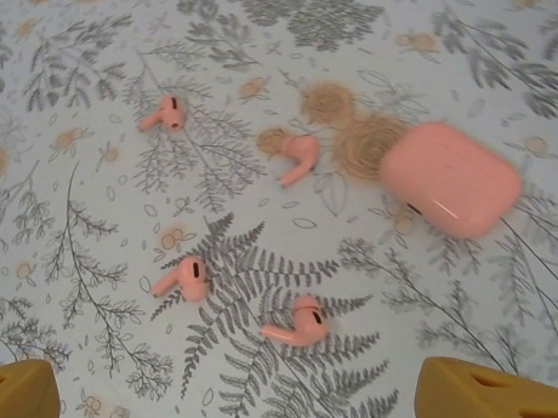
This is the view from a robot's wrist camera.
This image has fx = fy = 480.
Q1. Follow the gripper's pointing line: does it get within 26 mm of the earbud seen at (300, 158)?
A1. no

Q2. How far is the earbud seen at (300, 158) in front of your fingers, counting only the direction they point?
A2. 179 mm

